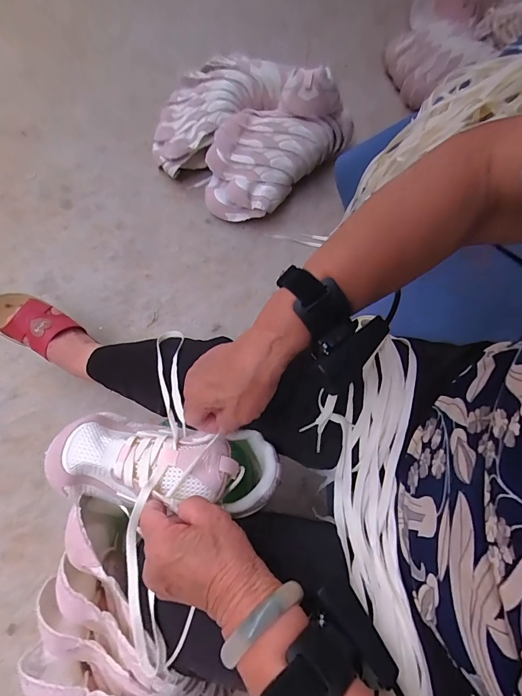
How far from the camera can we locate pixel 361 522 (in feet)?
1.157

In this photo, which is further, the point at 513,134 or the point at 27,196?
the point at 27,196

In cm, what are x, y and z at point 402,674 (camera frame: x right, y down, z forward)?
(10.5, 24.2, 27.9)

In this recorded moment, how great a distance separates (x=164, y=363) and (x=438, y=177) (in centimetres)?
34.1

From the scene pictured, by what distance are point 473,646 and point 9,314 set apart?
752 millimetres

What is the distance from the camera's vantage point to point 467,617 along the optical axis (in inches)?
10.00

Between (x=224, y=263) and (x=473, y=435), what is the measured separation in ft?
2.248

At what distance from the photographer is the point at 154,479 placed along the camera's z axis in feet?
1.130

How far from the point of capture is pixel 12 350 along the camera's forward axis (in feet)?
2.438

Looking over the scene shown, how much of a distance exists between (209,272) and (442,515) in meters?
0.692

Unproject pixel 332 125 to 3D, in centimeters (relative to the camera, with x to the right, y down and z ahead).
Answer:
(16.8, -52.3, 88.7)

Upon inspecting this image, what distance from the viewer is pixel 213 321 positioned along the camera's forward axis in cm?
84.2

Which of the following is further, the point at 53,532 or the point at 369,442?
the point at 53,532

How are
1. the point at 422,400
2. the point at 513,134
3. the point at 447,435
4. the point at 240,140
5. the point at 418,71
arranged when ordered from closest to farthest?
the point at 513,134 < the point at 447,435 < the point at 422,400 < the point at 240,140 < the point at 418,71

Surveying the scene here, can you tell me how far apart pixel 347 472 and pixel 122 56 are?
1311 millimetres

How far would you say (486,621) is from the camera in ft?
0.796

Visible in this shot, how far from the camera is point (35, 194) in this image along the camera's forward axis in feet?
2.968

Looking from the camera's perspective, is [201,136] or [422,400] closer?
[422,400]

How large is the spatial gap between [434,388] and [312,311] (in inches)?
6.14

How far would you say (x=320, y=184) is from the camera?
0.954 meters

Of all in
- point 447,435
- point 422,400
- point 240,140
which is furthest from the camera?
point 240,140

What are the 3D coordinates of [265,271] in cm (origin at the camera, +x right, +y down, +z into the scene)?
(1.0, -18.1, 88.6)

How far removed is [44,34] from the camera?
87.8 centimetres
